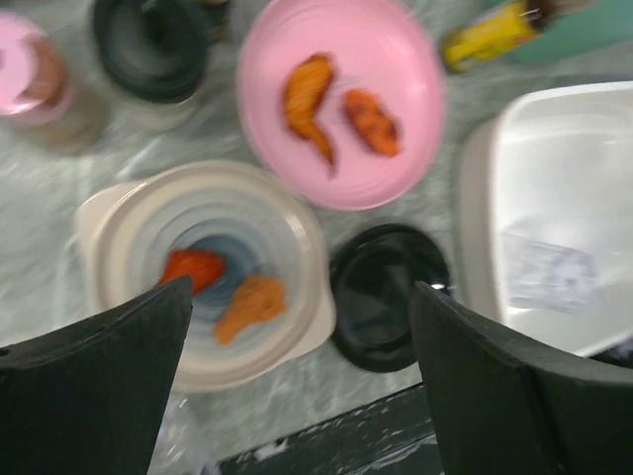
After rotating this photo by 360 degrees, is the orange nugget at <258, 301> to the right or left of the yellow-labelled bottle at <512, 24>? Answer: left
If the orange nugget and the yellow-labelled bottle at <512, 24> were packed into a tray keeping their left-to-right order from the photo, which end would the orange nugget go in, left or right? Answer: left
